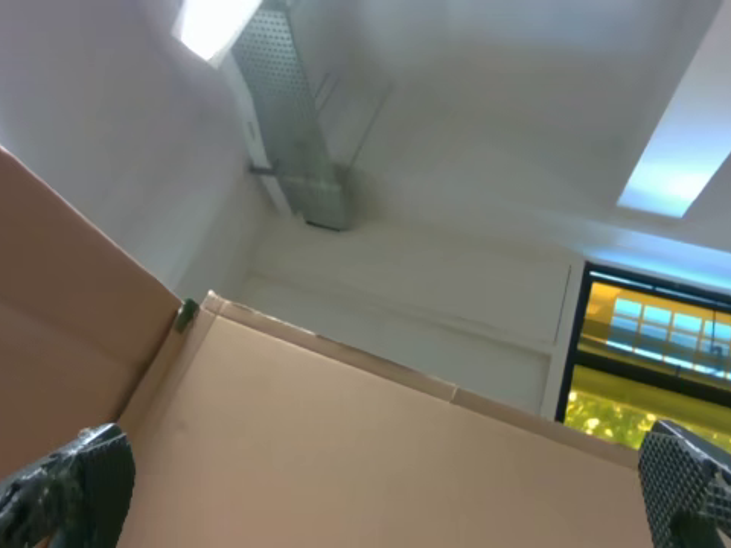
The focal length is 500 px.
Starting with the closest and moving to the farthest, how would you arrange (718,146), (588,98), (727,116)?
(727,116) < (718,146) < (588,98)

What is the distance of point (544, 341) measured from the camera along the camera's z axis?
2.790m

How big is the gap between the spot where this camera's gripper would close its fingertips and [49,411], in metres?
0.772

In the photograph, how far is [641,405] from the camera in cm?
262.6

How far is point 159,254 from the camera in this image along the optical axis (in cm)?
275.5

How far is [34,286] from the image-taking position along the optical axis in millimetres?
642

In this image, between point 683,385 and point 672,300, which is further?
point 672,300

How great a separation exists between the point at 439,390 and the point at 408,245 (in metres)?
2.339

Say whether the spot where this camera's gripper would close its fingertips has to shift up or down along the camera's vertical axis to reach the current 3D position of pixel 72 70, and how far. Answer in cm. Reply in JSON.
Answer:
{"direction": "up", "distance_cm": 94.8}

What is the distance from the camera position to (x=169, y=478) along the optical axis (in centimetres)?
85.6

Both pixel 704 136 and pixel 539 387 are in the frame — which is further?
pixel 539 387

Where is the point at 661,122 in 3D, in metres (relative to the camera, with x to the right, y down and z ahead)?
(1.159, -0.593, 1.866)

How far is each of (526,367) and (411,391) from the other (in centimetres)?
207.7

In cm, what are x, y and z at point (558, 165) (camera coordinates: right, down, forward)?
(108.2, -61.1, 272.0)

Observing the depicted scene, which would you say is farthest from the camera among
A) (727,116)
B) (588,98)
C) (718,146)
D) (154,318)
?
(588,98)

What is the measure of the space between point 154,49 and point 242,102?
512 mm

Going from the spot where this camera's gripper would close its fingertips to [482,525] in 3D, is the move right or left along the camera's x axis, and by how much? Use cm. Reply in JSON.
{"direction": "right", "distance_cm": 18.3}

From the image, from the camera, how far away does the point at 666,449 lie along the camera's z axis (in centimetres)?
8.2

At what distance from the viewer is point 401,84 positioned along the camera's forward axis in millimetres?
2925

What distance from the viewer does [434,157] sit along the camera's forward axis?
289.5cm

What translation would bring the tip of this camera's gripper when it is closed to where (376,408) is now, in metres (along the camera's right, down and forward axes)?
(0.017, 0.205, 0.784)

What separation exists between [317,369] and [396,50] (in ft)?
7.628

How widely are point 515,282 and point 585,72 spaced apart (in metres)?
1.222

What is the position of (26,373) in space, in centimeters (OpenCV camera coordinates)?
(-43.9, 13.0, 65.8)

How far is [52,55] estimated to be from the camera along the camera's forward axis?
2167 millimetres

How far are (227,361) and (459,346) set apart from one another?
6.904ft

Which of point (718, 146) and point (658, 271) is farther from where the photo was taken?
point (658, 271)
